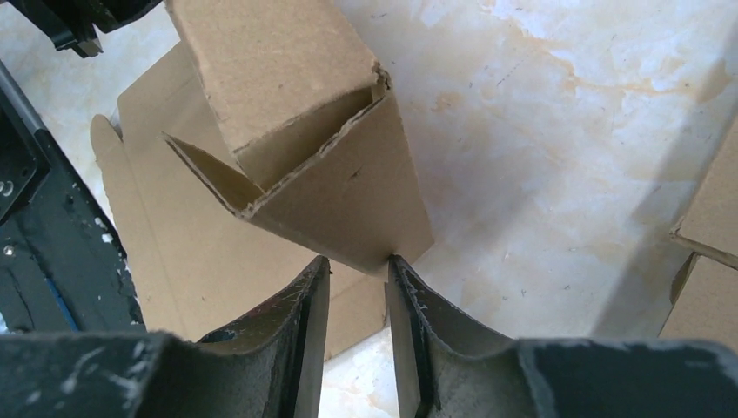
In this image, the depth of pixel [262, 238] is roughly 228mm.
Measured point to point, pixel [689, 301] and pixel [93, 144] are 381mm apart.
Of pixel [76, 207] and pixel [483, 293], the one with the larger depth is pixel [76, 207].
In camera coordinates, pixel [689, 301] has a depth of 121mm.
